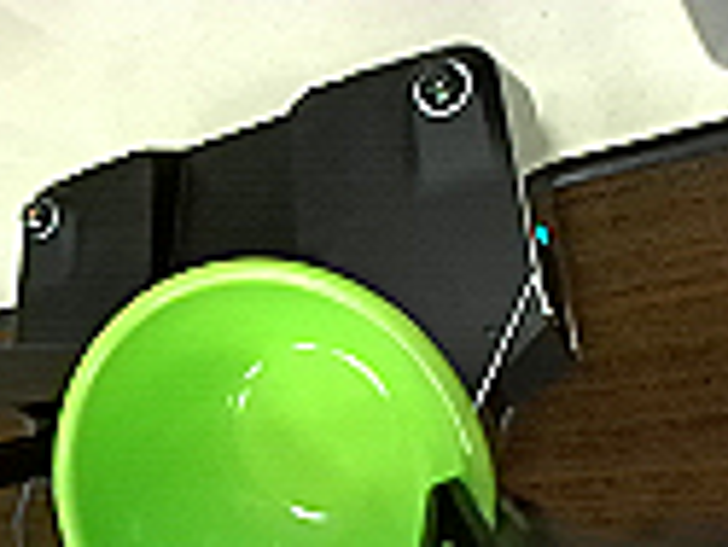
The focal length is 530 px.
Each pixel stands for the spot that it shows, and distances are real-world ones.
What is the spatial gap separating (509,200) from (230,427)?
0.342 meters

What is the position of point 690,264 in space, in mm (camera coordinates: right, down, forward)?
(396, -11, 616)

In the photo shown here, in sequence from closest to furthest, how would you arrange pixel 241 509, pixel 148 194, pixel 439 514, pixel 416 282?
pixel 439 514 → pixel 241 509 → pixel 416 282 → pixel 148 194

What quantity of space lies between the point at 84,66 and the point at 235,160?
0.595 metres

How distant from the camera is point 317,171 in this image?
1.767ft

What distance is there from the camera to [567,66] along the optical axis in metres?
0.688

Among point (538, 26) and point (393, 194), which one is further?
point (538, 26)

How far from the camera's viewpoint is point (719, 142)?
66.1 centimetres

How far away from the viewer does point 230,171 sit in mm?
650

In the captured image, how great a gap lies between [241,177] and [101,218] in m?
0.184

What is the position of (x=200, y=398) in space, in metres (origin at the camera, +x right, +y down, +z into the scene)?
(-0.053, 0.041, 0.175)

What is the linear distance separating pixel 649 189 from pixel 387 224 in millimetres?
392

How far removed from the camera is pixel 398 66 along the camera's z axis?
52.2 centimetres

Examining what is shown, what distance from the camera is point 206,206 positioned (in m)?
0.650

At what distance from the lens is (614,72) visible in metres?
0.679

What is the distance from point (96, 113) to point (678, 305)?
105.3 cm

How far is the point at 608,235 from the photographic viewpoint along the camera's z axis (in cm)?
66.9

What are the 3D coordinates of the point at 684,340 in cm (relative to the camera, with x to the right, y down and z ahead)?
(39.8, 8.3, 63.1)

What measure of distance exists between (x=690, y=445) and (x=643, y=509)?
101 millimetres

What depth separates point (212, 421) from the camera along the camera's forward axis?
0.176m

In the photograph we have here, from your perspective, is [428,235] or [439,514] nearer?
[439,514]

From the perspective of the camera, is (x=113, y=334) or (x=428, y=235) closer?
(x=113, y=334)

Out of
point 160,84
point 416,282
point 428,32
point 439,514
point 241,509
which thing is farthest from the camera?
point 160,84
